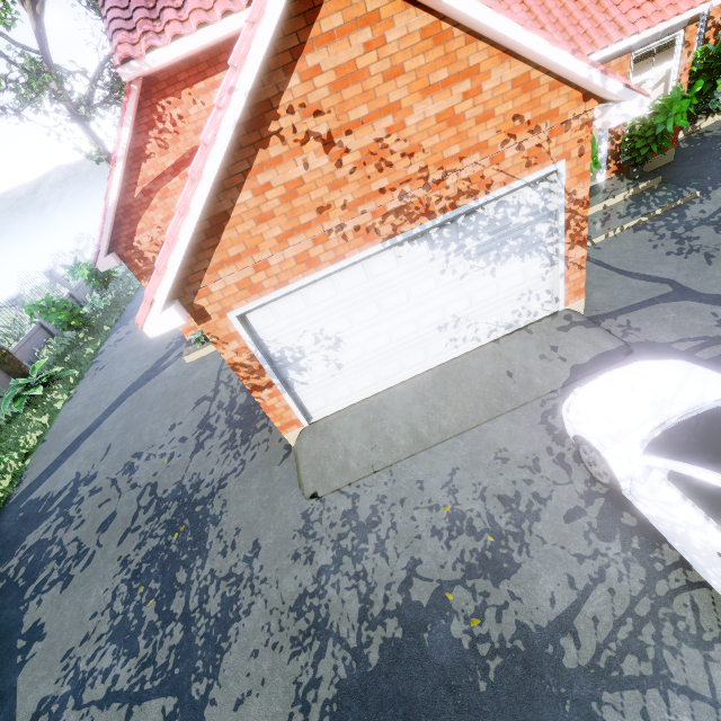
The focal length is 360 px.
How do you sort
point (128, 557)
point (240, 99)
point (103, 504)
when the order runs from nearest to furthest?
point (240, 99) → point (128, 557) → point (103, 504)

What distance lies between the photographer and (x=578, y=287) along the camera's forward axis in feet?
20.9

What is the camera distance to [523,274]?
605cm

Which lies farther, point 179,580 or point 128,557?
point 128,557

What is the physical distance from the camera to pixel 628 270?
7.22 meters

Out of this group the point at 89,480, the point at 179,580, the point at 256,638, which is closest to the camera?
the point at 256,638

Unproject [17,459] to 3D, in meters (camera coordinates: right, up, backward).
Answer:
(-9.34, -2.68, -9.81)

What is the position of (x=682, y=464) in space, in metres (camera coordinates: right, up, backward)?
(2.93, -0.95, -3.29)

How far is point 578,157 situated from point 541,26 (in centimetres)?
539

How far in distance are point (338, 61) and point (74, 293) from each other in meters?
20.8

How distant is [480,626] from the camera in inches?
152

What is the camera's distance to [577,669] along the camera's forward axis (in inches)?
133

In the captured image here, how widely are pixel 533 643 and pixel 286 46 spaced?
6.52 m

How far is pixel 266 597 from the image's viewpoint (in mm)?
4863

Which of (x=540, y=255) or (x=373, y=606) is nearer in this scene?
(x=373, y=606)

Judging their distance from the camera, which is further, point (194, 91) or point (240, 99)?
point (194, 91)

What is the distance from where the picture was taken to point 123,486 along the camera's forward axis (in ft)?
24.9

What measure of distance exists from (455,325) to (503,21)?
3.86 metres

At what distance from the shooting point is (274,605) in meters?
4.75

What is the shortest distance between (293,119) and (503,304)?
14.2ft

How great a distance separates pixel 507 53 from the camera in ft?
13.6

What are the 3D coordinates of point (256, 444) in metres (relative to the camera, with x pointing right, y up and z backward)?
(-2.07, -1.67, -7.16)

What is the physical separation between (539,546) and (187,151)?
10651 millimetres
